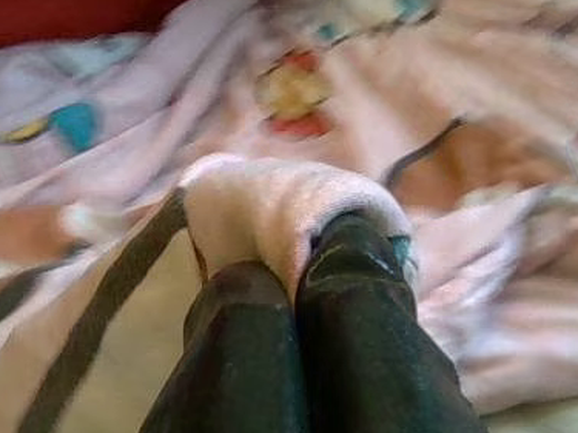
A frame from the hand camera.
Q: Is the surface at <42, 201> nearer the camera than the surface at <264, 287>, or is it the reverse?
(a) the surface at <264, 287> (b) the surface at <42, 201>
A: a
Q: Tell me the distance from the camera to the surface at <275, 39>.
(a) 135.1 cm (b) 43.7 cm (c) 92.7 cm (d) 63.7 cm
A: d
Q: Checking: how far is the surface at <114, 85> from the surface at <510, 54>?
(a) 53.8 cm (b) 37.9 cm
A: b
Q: What is the distance between the camera and the surface at <510, 54>?
(a) 457.6 cm (b) 234.8 cm (c) 120.5 cm (d) 61.8 cm
A: d
Q: How far does the camera sit from the surface at <114, 85>?
(a) 50.9 cm (b) 87.4 cm
A: a
Q: Is the camera more than 30 cm away from the surface at <290, 67>?
(a) No (b) Yes
A: b
Q: How far into the scene is the surface at <401, 74>, counting from the camera?
(a) 355.4 cm (b) 107.1 cm (c) 195.1 cm (d) 58.8 cm
A: d
